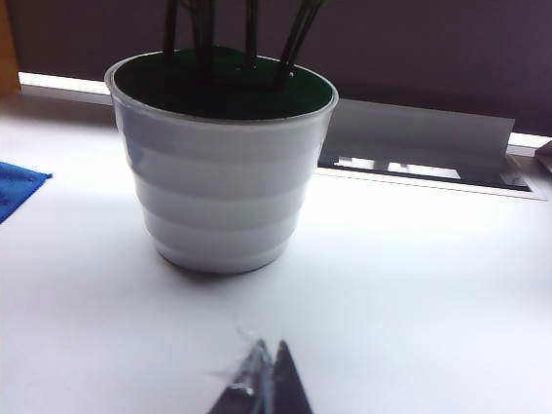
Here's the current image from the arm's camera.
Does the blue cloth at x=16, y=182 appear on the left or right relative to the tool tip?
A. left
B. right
A.
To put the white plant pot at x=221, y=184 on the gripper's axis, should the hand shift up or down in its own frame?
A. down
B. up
A.
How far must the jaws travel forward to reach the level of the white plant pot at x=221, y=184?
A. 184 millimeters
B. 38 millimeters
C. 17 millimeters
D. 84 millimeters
A.
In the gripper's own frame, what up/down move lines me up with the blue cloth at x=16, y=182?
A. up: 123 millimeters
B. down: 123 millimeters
B.
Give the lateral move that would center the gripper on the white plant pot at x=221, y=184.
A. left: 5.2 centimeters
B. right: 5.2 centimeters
A.
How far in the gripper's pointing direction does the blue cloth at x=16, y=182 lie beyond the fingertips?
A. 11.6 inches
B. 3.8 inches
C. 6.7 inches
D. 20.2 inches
A.
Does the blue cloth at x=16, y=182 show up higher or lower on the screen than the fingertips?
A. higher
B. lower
A.
